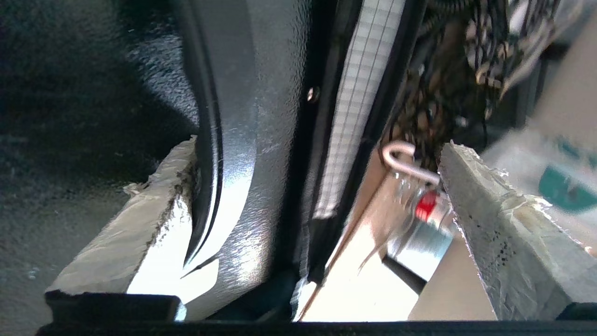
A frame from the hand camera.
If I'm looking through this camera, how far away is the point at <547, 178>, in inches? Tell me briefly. The depth of the point at <547, 178> is 15.9 in.
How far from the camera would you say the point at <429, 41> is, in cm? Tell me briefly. The camera is separated from the point at <429, 41> by 41.2 cm.
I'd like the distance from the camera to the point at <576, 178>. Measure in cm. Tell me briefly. From the lens, the point at <576, 178> is about 38.7 cm away.
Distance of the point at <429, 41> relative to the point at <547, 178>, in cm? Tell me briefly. The distance from the point at <547, 178> to the point at <429, 41> is 24.9 cm.
